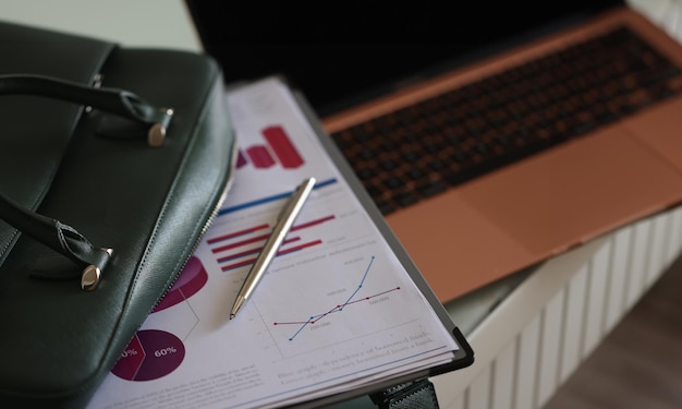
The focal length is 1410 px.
1. narrower than 2 cm, the ballpoint pen at <272, 242>? Answer yes or no.
yes
2. What's the range from the camera to the ballpoint pen at <272, 242>? Give it in cm. A rough figure will do. Tell me briefly.
Approximately 95 cm.
